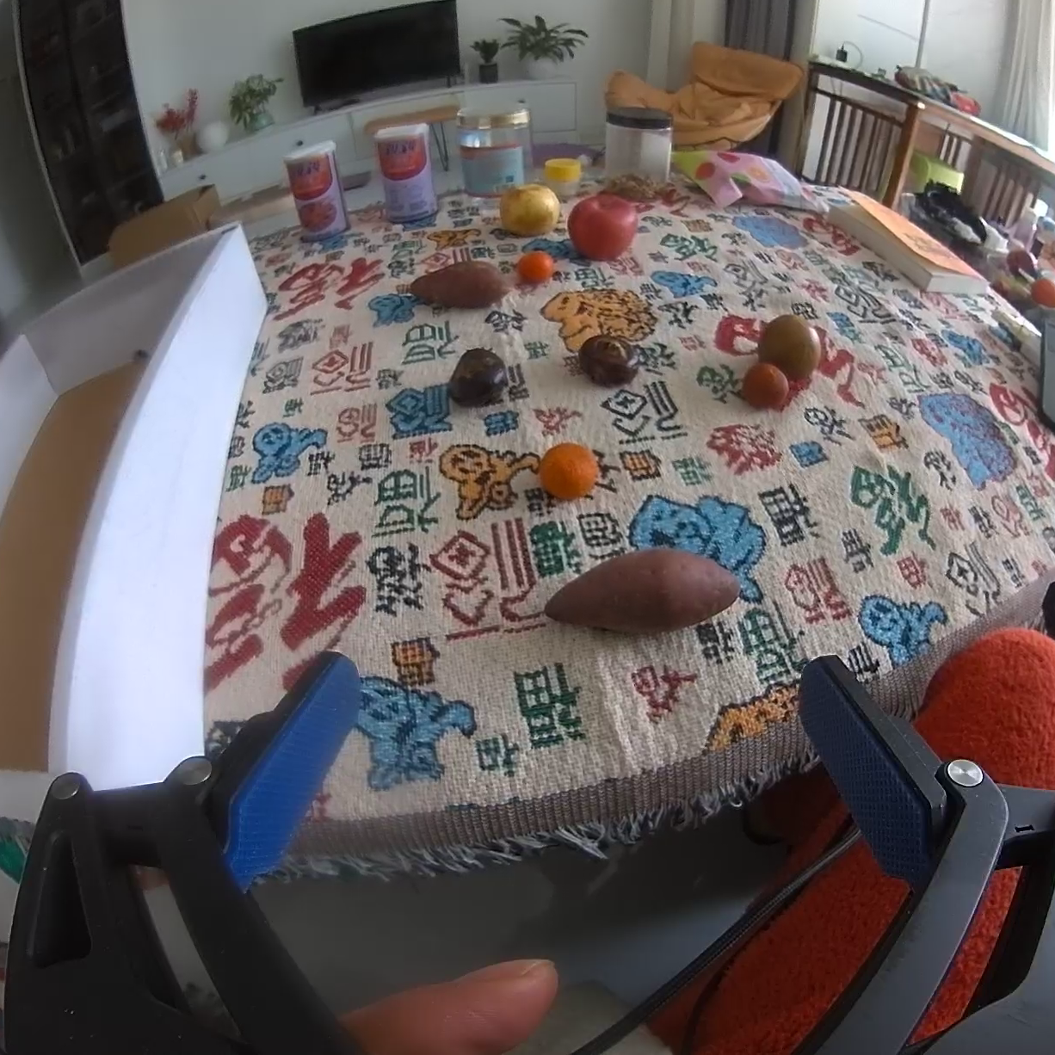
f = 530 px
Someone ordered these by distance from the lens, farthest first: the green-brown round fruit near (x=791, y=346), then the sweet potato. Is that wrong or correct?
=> correct
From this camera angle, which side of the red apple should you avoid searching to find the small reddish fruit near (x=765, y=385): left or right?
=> left
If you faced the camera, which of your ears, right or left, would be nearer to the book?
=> left
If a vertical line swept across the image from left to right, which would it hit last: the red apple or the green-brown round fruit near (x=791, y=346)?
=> the green-brown round fruit
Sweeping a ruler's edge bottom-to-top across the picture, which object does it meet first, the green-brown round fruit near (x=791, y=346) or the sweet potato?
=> the sweet potato
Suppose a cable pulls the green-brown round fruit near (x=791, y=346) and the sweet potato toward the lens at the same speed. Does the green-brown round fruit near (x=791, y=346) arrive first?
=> no
